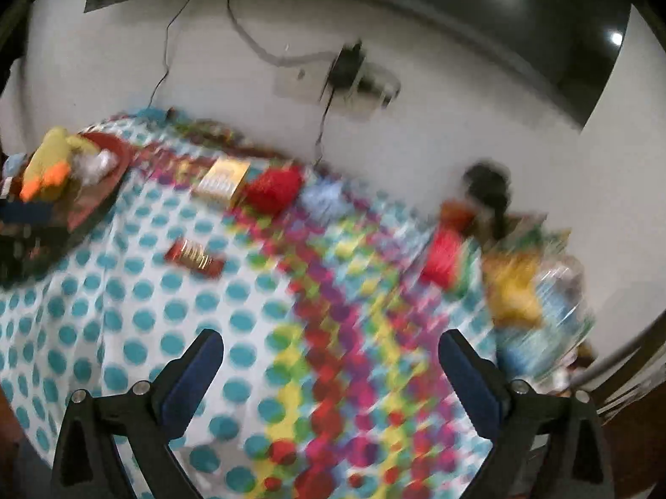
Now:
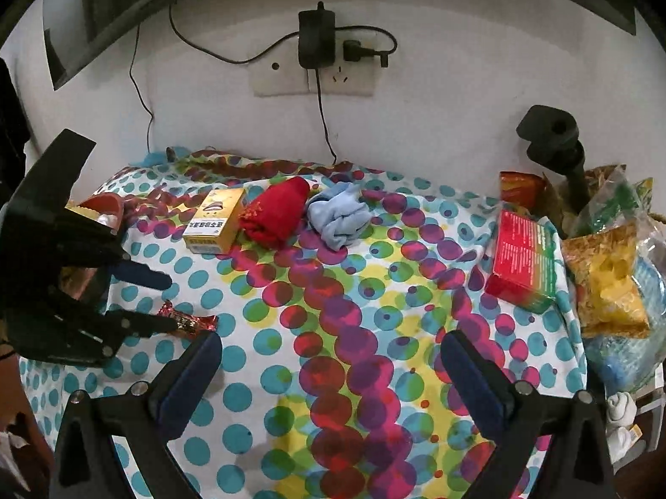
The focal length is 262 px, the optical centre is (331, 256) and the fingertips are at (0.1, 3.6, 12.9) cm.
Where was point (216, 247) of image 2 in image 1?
[222, 204]
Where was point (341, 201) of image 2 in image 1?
[330, 193]
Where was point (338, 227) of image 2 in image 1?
[326, 211]
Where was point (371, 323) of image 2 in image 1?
[342, 281]
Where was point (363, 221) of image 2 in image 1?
[343, 211]
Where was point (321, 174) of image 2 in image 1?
[311, 168]
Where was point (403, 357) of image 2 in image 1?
[365, 305]
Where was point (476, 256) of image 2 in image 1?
[416, 252]
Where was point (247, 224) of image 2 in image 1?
[254, 192]
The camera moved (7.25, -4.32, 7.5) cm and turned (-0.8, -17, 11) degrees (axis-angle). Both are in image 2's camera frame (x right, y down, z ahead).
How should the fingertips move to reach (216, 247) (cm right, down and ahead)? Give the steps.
In image 1: (222, 204)
Lens distortion: small
With the camera's turn undone = (222, 204) rotated by (0.8, 17, -11) degrees = (297, 217)
Parallax in x = 297 - 216 = 81 px
Pixels from centre = 297 - 331 = -34 px
Depth = (focal length * move right - pixels from centre * move ahead) / parallax = (262 * 7.25 - (-34) * 7.5) / 81 = (1899.5 - (-255)) / 81 = 2154.5 / 81 = 26.6 cm
Right of the camera: about -12.6 cm
Down from the camera: about -0.9 cm
Offset = (right, down, depth) - fingertips = (-12.6, -0.9, 26.6) - (0.1, 3.6, 12.9) = (-12.7, -4.5, 13.7) cm
Between the fingers? no
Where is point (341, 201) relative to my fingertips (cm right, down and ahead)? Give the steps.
In image 1: (330, 193)
Lens distortion: small
With the camera's turn undone = (330, 193) rotated by (0.8, 17, -11) degrees = (396, 180)
Parallax in x = 396 - 341 = 55 px
Pixels from centre = 396 - 331 = 65 px
Depth = (focal length * move right - pixels from centre * move ahead) / parallax = (262 * 7.25 - 65 * 7.5) / 55 = (1899.5 - 487.5) / 55 = 1412 / 55 = 25.7 cm
Right of the camera = (x - centre x) * depth / focal length = (341 - 331) * 25.7 / 262 = 1.0 cm
Down from the camera = (y - centre y) * depth / focal length = (201 - 256) * 25.7 / 262 = -5.4 cm
Offset = (right, down, depth) - fingertips = (1.0, -5.4, 25.7) - (0.1, 3.6, 12.9) = (0.9, -9.0, 12.8) cm
Between the fingers? no
